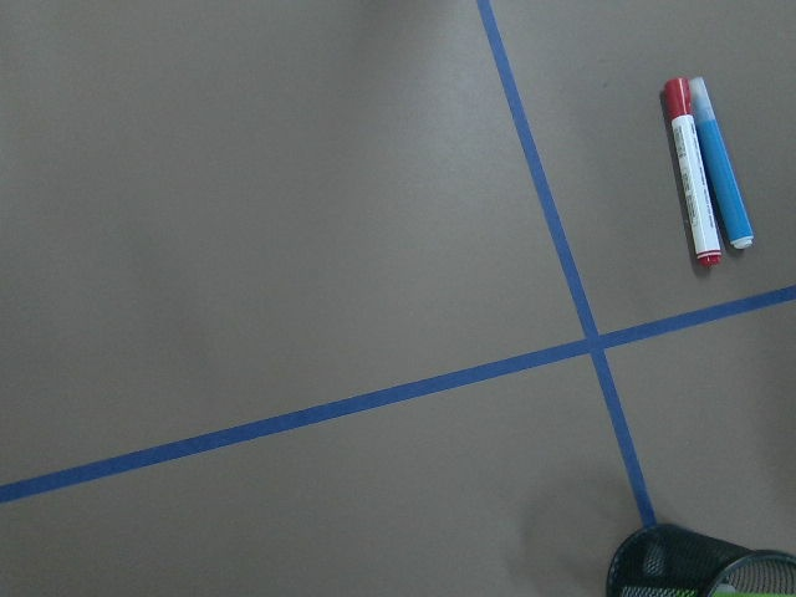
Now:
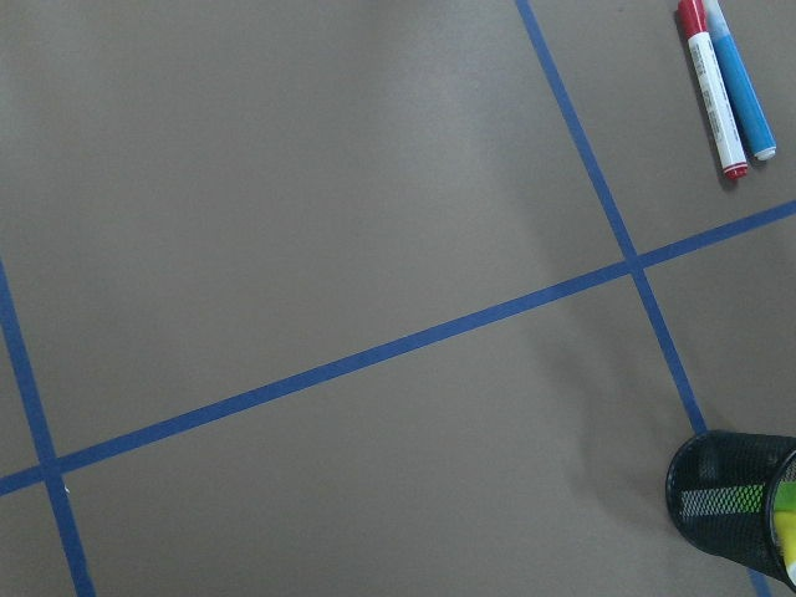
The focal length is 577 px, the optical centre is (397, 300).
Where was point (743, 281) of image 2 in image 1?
[707, 371]
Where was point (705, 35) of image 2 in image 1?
[689, 118]
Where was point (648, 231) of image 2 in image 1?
[613, 312]
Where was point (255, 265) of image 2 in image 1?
[208, 312]
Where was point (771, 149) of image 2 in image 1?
[748, 239]
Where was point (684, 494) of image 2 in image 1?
[624, 589]
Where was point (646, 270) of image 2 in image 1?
[606, 351]
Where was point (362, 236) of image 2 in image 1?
[319, 292]
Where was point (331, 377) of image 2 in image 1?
[271, 433]
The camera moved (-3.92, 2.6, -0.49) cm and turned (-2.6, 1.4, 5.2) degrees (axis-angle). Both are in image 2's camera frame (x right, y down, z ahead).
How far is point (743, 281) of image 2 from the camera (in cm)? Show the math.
Same point in image 1: (707, 371)
Lens distortion: small
Corrected for the turn = (707, 371) rotated by (2.6, -1.4, -5.2) degrees = (692, 317)
Shift in x = 692 − 743 = -51 px
Pixels from centre = 692 − 397 = 295 px
Depth = (focal length × move right − pixels from centre × move ahead) / shift = (577 × (-3.92) − 295 × (-0.49)) / (-51) = (-2261.84 − (-144.55)) / (-51) = -2117.29 / (-51) = 41.5 cm
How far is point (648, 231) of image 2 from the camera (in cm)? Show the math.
Same point in image 1: (613, 312)
Lens distortion: small
Corrected for the turn = (613, 312) rotated by (2.6, -1.4, -5.2) degrees = (596, 267)
Shift in x = 596 − 648 = -52 px
Pixels from centre = 596 − 397 = 199 px
Depth = (focal length × move right − pixels from centre × move ahead) / shift = (577 × (-3.92) − 199 × (-0.49)) / (-52) = (-2261.84 − (-97.51)) / (-52) = -2164.33 / (-52) = 41.6 cm
